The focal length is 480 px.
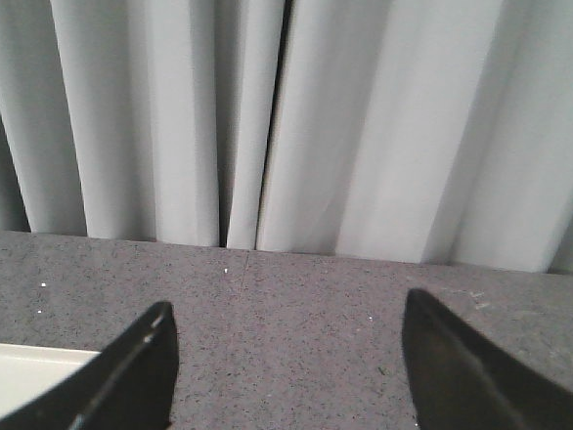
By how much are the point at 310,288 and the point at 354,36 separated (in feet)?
1.030

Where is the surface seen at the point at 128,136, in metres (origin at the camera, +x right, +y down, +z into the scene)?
(-0.207, -0.103, 0.631)

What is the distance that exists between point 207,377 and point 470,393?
1.525 feet

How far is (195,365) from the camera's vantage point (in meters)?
0.519

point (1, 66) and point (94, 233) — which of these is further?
point (94, 233)

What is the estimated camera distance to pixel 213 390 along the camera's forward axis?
1.626 feet

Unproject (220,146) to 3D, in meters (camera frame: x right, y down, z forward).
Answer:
(-0.085, -0.089, 0.620)

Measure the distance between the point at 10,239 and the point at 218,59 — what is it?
390 millimetres

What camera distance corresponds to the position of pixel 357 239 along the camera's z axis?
718mm

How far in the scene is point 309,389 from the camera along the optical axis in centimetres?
50.4

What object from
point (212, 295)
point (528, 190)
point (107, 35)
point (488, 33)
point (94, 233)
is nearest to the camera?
point (488, 33)

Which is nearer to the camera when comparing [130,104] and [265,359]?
[265,359]

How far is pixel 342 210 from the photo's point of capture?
69.6 cm

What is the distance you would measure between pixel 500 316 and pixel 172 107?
478mm

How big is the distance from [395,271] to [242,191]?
0.238 meters

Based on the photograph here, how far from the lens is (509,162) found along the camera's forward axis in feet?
2.088

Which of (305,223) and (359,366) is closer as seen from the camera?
(359,366)

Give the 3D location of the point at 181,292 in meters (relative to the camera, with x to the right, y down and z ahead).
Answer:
(-0.132, 0.097, 0.609)

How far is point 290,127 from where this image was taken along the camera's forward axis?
579 millimetres

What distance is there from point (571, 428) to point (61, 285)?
0.631 meters

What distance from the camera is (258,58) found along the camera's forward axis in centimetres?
52.9

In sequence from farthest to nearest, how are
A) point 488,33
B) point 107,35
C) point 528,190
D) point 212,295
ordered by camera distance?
point 528,190, point 212,295, point 107,35, point 488,33

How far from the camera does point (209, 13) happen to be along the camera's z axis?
0.512 meters
